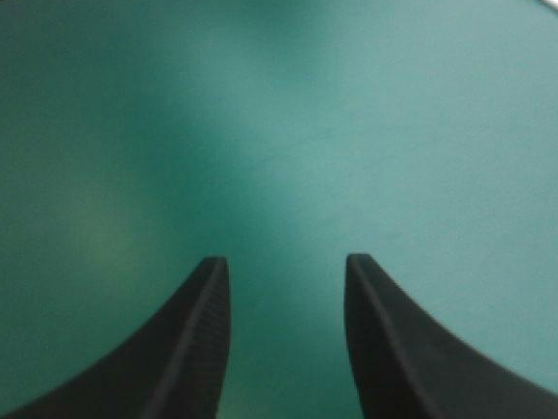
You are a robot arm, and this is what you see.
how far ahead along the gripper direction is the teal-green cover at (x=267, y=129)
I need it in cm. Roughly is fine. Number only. 29
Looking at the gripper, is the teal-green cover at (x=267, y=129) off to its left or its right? left
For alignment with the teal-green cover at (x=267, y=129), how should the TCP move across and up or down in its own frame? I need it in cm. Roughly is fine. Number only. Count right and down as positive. -1, 4
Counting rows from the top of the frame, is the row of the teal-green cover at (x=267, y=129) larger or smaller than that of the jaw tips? smaller
